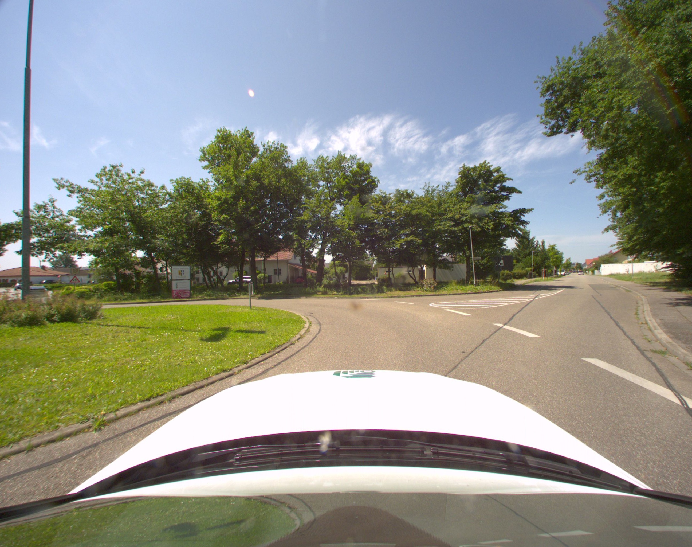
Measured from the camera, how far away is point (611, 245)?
779 inches

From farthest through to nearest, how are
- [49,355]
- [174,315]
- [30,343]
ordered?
1. [174,315]
2. [30,343]
3. [49,355]

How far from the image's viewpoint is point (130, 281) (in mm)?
25182

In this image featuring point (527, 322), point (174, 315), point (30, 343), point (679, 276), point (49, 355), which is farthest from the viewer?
point (679, 276)

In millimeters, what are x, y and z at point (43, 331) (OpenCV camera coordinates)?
(-6737, 1297, 5682)

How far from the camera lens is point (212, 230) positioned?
24415 mm

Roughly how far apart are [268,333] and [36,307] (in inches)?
224

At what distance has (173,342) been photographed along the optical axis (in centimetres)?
543

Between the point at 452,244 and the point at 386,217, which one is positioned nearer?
the point at 386,217

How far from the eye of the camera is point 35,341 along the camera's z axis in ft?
16.7

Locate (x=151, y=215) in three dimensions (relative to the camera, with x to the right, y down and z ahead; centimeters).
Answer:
(-1894, -524, 2455)

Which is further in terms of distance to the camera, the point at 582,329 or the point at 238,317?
the point at 238,317

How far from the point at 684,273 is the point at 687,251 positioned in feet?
20.4

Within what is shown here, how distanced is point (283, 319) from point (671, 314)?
40.4 ft

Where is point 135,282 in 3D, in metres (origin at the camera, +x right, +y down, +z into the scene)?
(-24.58, 1.16, 29.54)

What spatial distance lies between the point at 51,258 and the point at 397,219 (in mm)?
33531

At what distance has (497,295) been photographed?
1654 centimetres

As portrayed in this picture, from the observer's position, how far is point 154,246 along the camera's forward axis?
21.2 meters

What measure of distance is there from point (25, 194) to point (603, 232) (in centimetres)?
3225

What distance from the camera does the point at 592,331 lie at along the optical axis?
637cm

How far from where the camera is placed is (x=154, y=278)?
25706 millimetres

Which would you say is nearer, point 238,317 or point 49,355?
point 49,355

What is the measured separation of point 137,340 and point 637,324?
12.4 m
